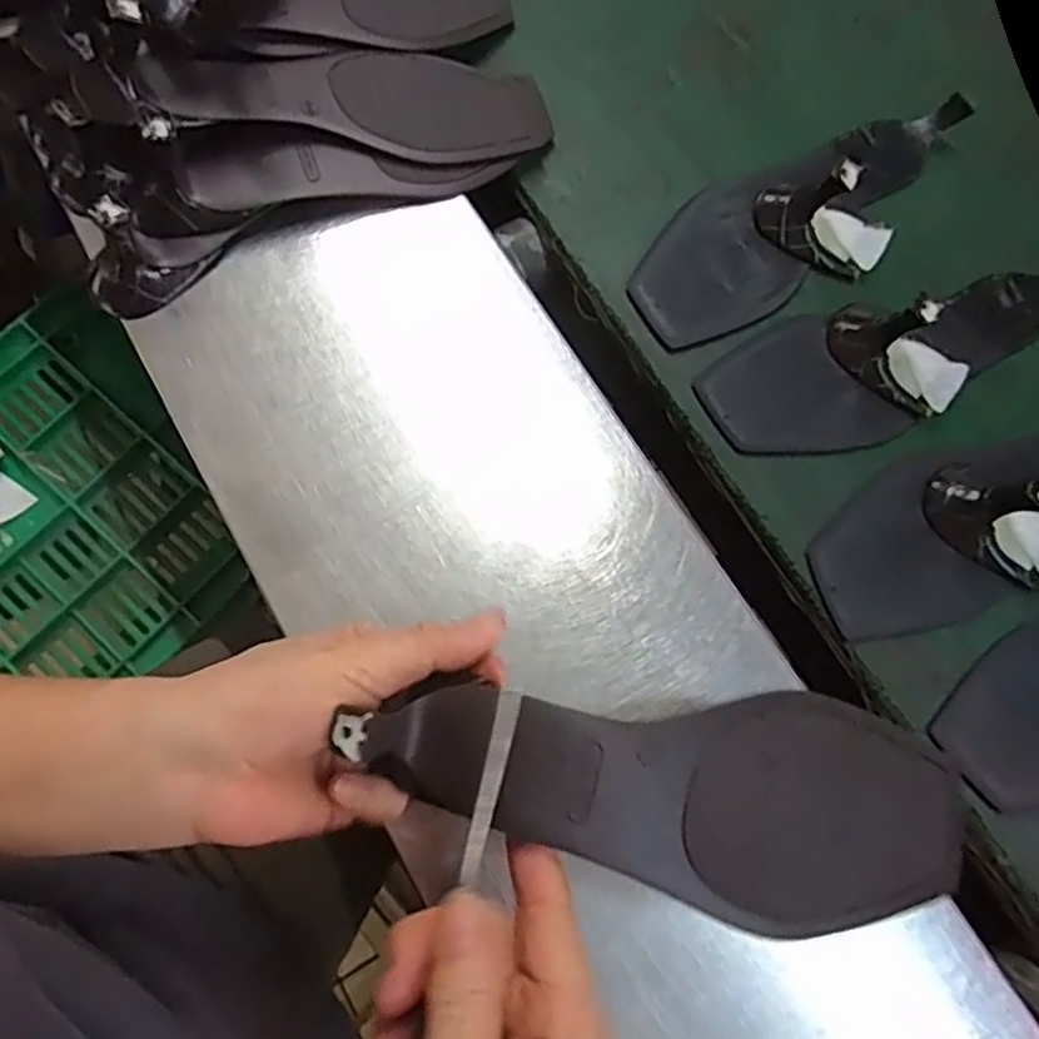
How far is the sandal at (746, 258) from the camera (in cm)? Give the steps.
Edges: (637, 265), (971, 113)
Physical span ≈ 21.1 cm
Span in pixels = √((971 − 637)² + (265 − 113)²) = 367 px
Focal length ≈ 770 px
Depth = focal length × physical span / span in pixels = 770 × 21.1 / 367 = 44.3 cm
